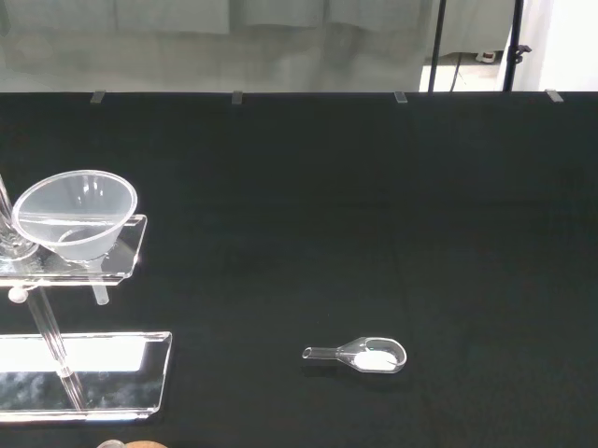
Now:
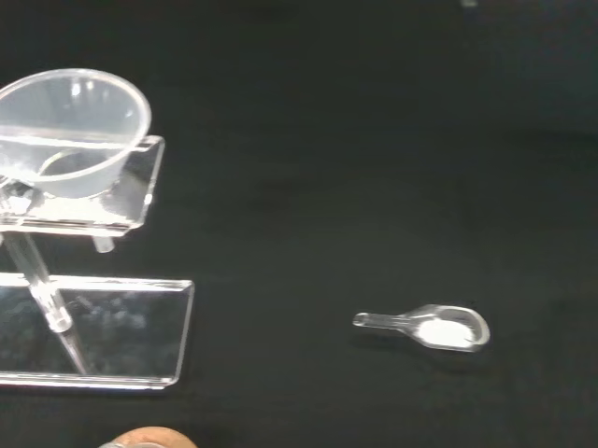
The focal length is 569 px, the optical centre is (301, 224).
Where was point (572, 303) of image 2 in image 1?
[476, 334]
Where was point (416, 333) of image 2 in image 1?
[351, 361]
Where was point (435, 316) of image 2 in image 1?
[366, 347]
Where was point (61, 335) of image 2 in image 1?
[64, 380]
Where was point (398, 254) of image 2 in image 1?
[338, 302]
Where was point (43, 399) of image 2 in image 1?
[52, 428]
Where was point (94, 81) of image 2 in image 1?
[99, 177]
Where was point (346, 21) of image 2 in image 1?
[297, 122]
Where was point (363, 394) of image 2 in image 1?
[309, 411]
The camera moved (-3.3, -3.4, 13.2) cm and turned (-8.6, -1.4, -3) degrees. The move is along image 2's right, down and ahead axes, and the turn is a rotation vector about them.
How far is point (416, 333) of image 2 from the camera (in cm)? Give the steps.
Match in image 1: (351, 361)
Lens distortion: small
With the camera's turn undone = (351, 361) rotated by (8.6, 1.4, 3) degrees = (359, 276)
Disparity in x = 359 − 416 = -57 px
Pixels from centre = 359 − 301 = 58 px
Depth = (focal length × move right − pixels from centre × move ahead) ÷ disparity = (569 × (-3.3) − 58 × 13.2) ÷ (-57) = (-1877.7 − 765.6) ÷ (-57) = -2643.3 ÷ (-57) = 46.4 cm
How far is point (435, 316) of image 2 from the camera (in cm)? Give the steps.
Match in image 1: (366, 347)
Lens distortion: small
With the camera's turn undone = (366, 347) rotated by (8.6, 1.4, 3) degrees = (374, 264)
Disparity in x = 374 − 435 = -61 px
Pixels from centre = 374 − 301 = 73 px
Depth = (focal length × move right − pixels from centre × move ahead) ÷ disparity = (569 × (-3.3) − 73 × 13.2) ÷ (-61) = (-1877.7 − 963.6) ÷ (-61) = -2841.3 ÷ (-61) = 46.6 cm
